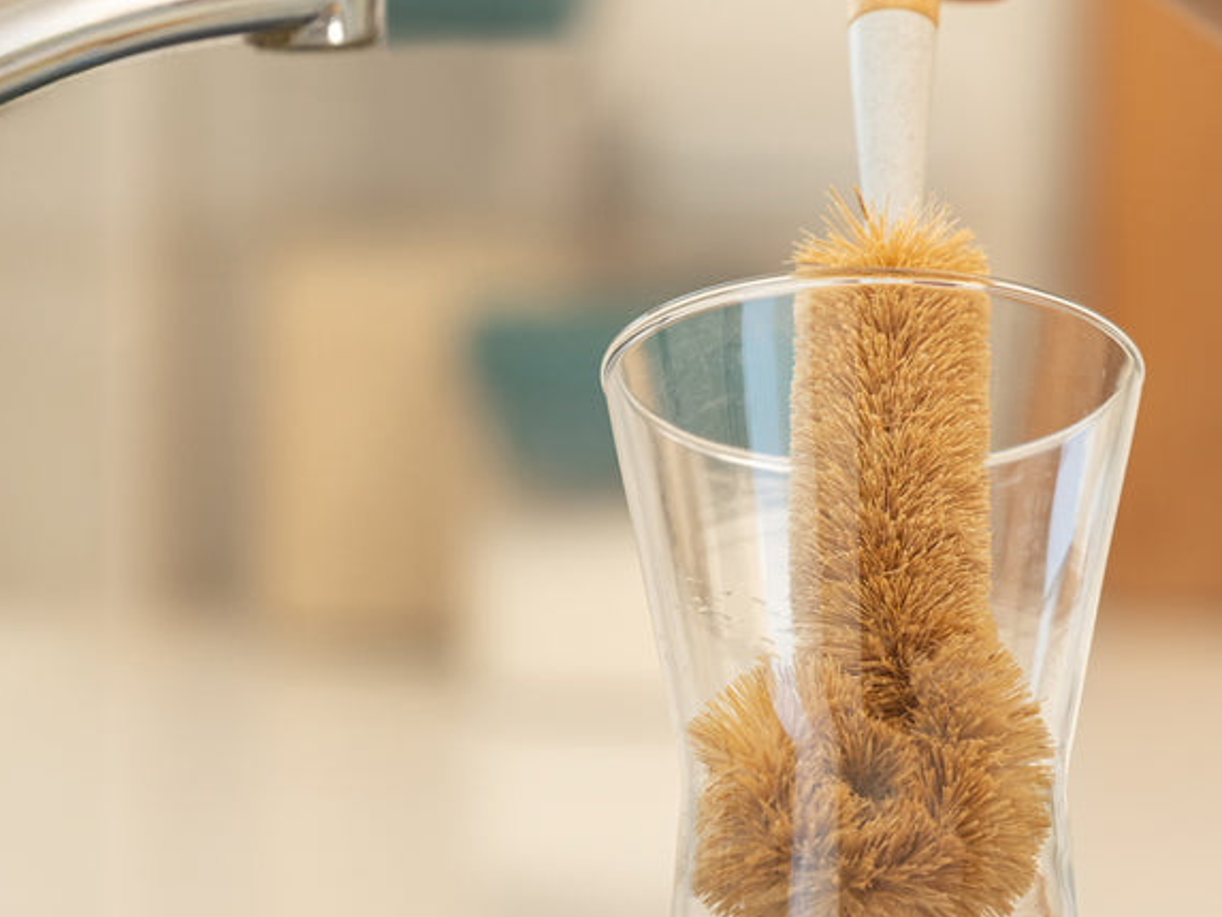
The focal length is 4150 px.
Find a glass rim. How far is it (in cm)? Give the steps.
Location: (841, 278)
Edges: (606, 344), (1137, 344)
Size in pixels = 1137 - 606 = 531 px
Physical size ≈ 10.4 cm
Depth = focal length · physical size / size in pixels = 4150 · 10.4 / 531 = 81.3 cm
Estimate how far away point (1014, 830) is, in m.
0.807
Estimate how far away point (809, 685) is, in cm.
80.2
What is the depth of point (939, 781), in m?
0.802
